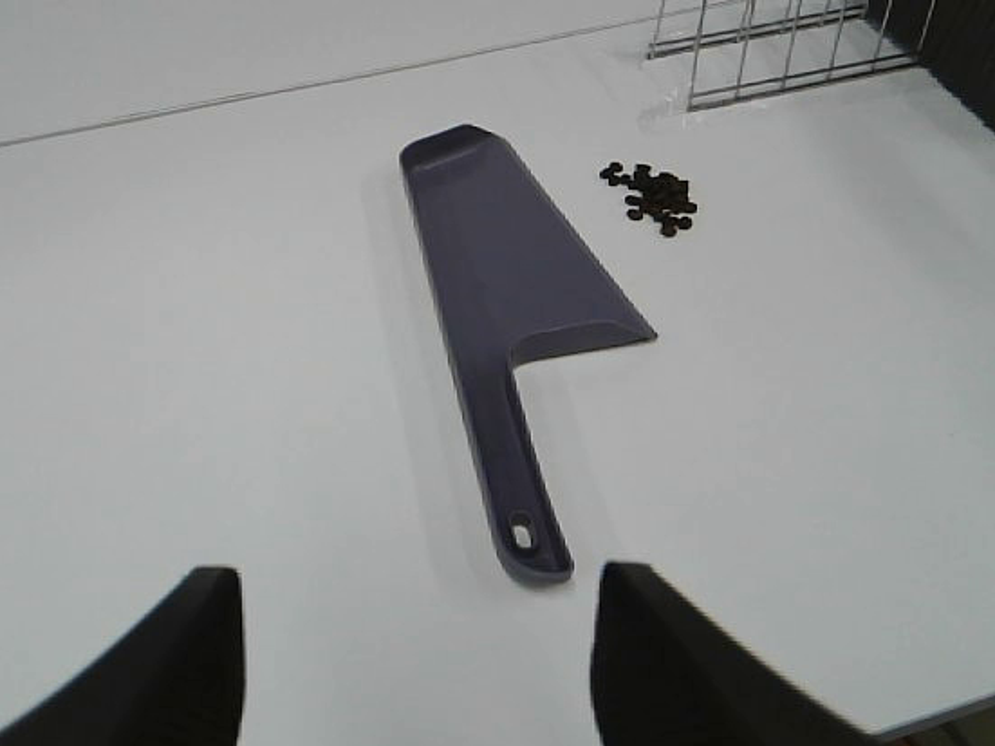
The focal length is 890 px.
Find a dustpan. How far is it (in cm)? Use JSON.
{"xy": [519, 309], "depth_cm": 52.0}
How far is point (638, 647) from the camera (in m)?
0.10
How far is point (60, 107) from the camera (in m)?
0.71
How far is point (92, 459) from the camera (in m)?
0.47
